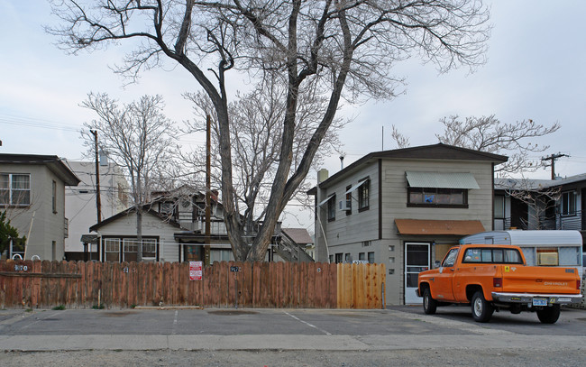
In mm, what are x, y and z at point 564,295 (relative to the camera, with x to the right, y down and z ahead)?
(6474, 2663, 14438)

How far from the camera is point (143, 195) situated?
37.6 meters

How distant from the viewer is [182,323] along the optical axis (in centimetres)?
1372

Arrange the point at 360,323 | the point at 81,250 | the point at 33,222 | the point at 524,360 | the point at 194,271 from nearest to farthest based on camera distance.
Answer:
the point at 524,360, the point at 360,323, the point at 194,271, the point at 33,222, the point at 81,250

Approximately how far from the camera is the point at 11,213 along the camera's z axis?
92.4 feet

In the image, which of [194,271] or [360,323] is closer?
[360,323]

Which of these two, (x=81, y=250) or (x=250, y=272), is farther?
(x=81, y=250)

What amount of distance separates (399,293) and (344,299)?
11.8ft

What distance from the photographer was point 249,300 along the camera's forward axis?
66.2ft

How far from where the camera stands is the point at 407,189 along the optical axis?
23.8 meters

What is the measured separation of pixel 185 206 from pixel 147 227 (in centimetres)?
930

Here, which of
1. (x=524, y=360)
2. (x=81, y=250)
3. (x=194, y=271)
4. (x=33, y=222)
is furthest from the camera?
(x=81, y=250)

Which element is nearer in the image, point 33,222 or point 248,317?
point 248,317

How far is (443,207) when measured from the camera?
78.8ft

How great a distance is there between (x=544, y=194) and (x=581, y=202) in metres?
1.87

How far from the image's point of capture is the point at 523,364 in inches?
364

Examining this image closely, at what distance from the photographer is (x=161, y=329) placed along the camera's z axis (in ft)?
40.5

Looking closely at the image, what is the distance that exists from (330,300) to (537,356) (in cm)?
1111

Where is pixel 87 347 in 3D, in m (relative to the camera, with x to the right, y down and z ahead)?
(-3.26, 2.61, 9.62)

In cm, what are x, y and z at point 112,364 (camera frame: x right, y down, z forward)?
(-252, 252, 844)

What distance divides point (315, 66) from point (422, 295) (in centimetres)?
835

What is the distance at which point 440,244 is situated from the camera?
23750mm

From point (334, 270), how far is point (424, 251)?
4.78m
